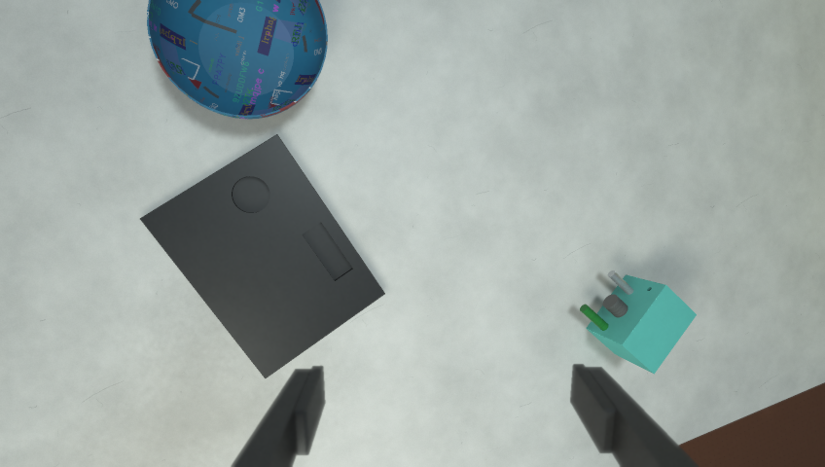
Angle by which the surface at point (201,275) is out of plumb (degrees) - 90°
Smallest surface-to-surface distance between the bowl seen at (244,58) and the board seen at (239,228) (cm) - 2 centimeters
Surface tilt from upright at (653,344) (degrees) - 90°
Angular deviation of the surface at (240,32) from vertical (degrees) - 90°
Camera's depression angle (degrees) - 74°
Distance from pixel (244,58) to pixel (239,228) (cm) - 14 centimeters
